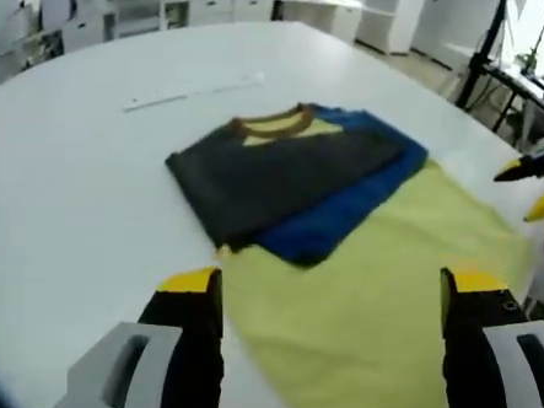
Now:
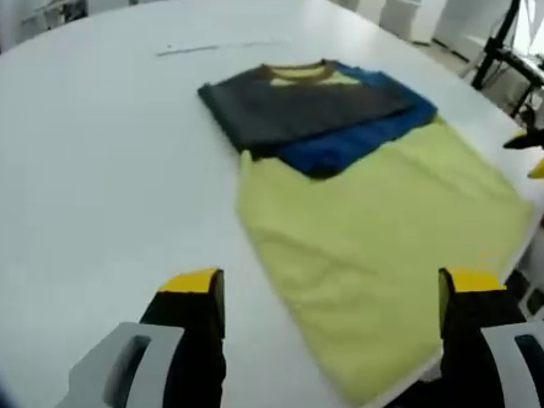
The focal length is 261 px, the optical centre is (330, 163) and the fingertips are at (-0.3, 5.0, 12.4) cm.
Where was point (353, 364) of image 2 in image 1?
out of view
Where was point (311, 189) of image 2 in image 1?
[299, 280]
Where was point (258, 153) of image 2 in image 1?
[237, 243]
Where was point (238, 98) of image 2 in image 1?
[210, 172]
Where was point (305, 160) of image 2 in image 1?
[289, 246]
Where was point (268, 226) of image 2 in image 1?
[258, 332]
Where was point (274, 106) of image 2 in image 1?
[250, 179]
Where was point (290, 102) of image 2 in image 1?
[266, 170]
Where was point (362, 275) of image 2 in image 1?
[361, 369]
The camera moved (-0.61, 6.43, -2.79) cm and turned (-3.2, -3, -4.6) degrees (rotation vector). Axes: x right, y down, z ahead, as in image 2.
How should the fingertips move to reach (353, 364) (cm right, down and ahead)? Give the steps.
Match in image 1: out of view, so can't triangulate
Estimated depth ≈ 14.0 cm
Right of the camera ≈ 1.6 cm
Down from the camera ≈ 13.9 cm
From the fingertips = (right, down, depth) - fingertips = (1.6, 13.9, 14.0) - (-0.3, 5.0, 12.4) = (1.9, 8.9, 1.6) cm
Between the fingers? no
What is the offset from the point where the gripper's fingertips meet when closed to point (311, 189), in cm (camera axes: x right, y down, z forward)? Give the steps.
Match in image 1: (299, 280)
Lens distortion: too large to triangulate
Estimated depth ≈ 24.6 cm
Right of the camera = (x - centre x) * depth / focal length = (311 - 330) * 24.6 / 261 = -1.8 cm
Down from the camera = (y - centre y) * depth / focal length = (189 - 163) * 24.6 / 261 = 2.5 cm
From the fingertips = (right, down, depth) - fingertips = (-1.8, 2.5, 24.6) - (-0.3, 5.0, 12.4) = (-1.5, -2.5, 12.2) cm
Between the fingers? no
